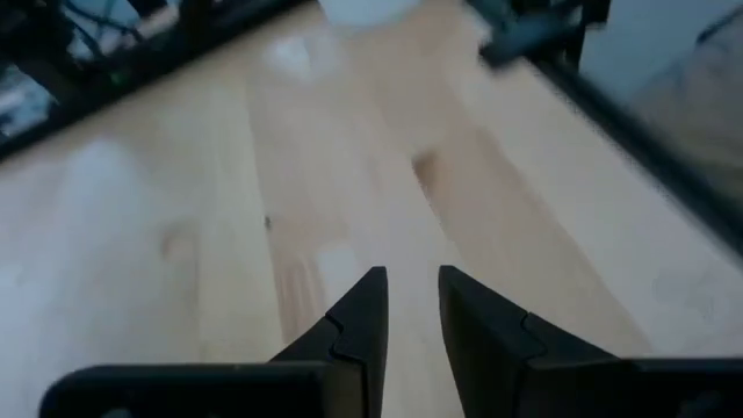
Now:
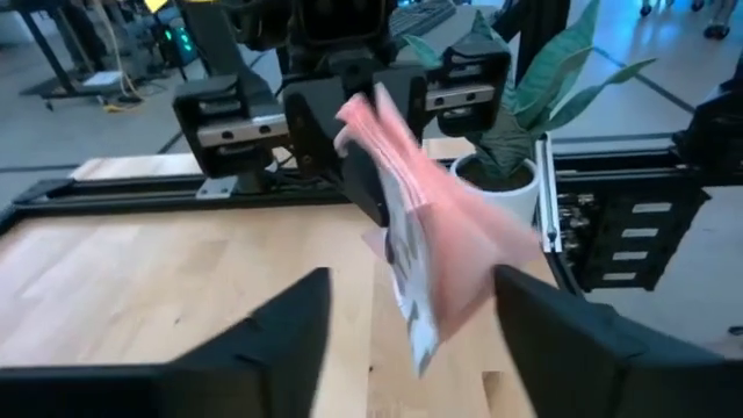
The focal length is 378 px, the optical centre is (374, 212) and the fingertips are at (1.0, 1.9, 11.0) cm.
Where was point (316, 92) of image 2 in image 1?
out of view
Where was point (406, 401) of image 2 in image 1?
[319, 242]
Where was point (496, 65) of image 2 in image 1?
out of view
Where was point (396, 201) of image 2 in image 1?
out of view
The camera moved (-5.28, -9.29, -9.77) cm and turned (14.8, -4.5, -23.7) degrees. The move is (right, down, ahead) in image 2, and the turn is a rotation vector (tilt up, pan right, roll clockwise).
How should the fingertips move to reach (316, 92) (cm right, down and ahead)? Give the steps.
Same point in image 1: out of view, so can't triangulate
Estimated depth ≈ 18.2 cm
Right of the camera = (x - centre x) × depth / focal length = (316 - 374) × 18.2 / 378 = -2.8 cm
Down from the camera = (y - centre y) × depth / focal length = (92 - 212) × 18.2 / 378 = -5.8 cm
From the fingertips = (right, down, depth) - fingertips = (-2.8, -5.8, 18.2) - (1.0, 1.9, 11.0) = (-3.8, -7.7, 7.2) cm
If I closed now, would that point be between the fingertips? no
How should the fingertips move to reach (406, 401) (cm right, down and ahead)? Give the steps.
Same point in image 1: (319, 242)
Lens distortion: small
Corrected for the turn = (319, 242) rotated by (-14.8, 4.5, 23.7) degrees = (318, 321)
Parallax in x = 318 - 406 = -88 px
Pixels from centre = 318 - 374 = -56 px
Depth = (focal length × move right - pixels from centre × move ahead) / parallax = (378 × (-5.28) - (-56) × (-9.77)) / (-88) = (-1995.84 - 547.12) / (-88) = -2542.96 / (-88) = 28.9 cm
Right of the camera = (x - centre x) × depth / focal length = (406 - 374) × 28.9 / 378 = 2.4 cm
Down from the camera = (y - centre y) × depth / focal length = (401 - 212) × 28.9 / 378 = 14.4 cm
From the fingertips = (right, down, depth) - fingertips = (2.4, 14.4, 28.9) - (1.0, 1.9, 11.0) = (1.4, 12.5, 17.9) cm
If I closed now, would that point be between the fingertips? no
